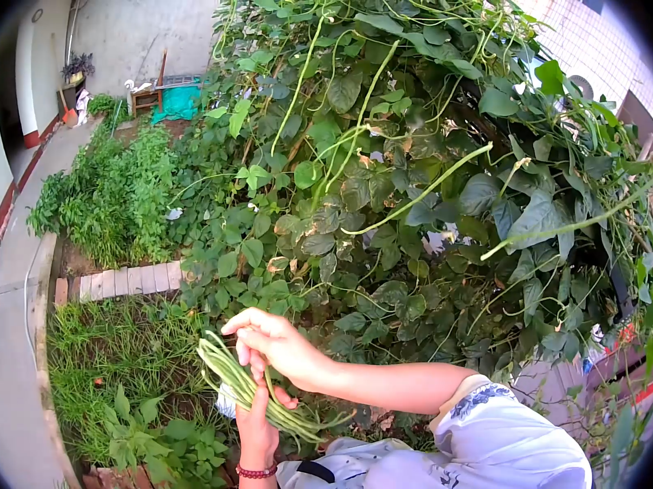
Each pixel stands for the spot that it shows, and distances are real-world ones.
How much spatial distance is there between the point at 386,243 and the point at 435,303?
216 millimetres

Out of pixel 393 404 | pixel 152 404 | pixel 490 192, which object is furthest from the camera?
pixel 152 404

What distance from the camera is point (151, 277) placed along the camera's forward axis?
4.213ft

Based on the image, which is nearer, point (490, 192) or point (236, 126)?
point (490, 192)

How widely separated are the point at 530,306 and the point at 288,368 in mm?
400

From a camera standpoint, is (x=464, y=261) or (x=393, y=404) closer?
(x=393, y=404)

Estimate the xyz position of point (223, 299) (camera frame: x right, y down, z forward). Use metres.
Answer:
(-0.507, 0.267, 1.144)

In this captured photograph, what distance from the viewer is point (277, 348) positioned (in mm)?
261

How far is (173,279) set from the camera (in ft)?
4.524

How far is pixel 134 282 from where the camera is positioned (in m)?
1.170

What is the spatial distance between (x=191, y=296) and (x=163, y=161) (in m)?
0.814

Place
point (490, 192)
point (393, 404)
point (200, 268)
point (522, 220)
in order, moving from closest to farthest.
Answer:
point (522, 220) < point (393, 404) < point (490, 192) < point (200, 268)

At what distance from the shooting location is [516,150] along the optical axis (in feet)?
0.823

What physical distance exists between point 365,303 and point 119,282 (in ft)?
4.857

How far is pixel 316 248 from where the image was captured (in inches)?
28.07

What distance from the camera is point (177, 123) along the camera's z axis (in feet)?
7.464

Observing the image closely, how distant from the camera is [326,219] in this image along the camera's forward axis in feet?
2.144

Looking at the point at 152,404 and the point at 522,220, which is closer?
the point at 522,220

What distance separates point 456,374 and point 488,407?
7.7cm

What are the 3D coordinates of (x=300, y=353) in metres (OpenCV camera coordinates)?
(-0.028, 0.122, 0.261)

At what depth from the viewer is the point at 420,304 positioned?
620mm

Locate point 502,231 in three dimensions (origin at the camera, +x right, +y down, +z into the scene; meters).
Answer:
(0.229, -0.020, 0.268)

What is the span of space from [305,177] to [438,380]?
593 mm
